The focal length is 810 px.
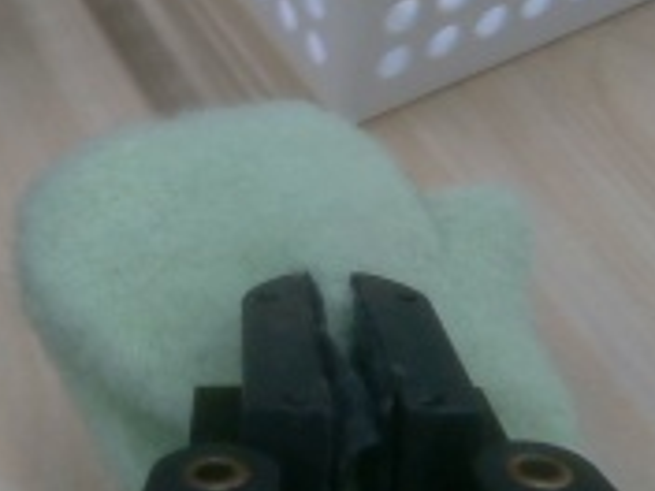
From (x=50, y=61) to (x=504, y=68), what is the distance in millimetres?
134

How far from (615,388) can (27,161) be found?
0.527 feet

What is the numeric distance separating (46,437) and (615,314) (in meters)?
0.136

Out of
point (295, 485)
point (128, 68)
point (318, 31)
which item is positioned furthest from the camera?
point (128, 68)

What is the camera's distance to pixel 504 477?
0.069 meters

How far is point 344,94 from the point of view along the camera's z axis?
0.214m

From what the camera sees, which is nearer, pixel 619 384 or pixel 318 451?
pixel 318 451

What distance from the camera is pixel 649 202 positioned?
21.7cm

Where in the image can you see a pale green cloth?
(210,239)

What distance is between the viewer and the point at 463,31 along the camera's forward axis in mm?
214

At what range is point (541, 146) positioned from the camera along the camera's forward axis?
226mm

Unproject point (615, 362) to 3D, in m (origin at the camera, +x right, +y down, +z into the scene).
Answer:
(0.066, 0.027, 0.191)

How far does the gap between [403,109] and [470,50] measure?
0.024 meters

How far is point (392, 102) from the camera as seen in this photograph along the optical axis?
0.225m

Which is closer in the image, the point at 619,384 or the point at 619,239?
the point at 619,384

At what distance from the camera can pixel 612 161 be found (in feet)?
0.735

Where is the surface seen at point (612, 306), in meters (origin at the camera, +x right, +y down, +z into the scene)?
(0.067, 0.015, 0.200)

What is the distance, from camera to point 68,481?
170mm
